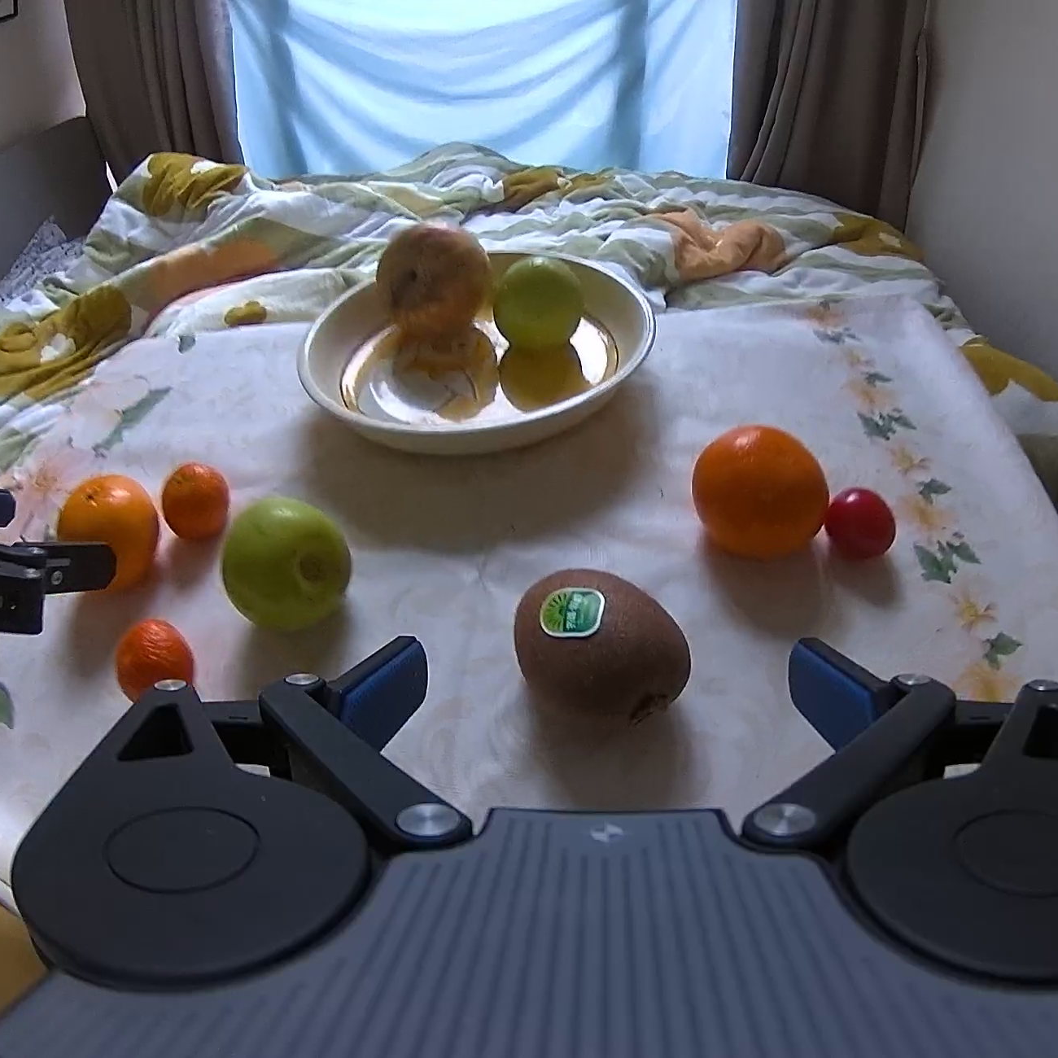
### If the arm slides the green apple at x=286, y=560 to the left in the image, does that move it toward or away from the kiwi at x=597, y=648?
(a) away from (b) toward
a

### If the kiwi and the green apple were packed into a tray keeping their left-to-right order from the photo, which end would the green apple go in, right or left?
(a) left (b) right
a

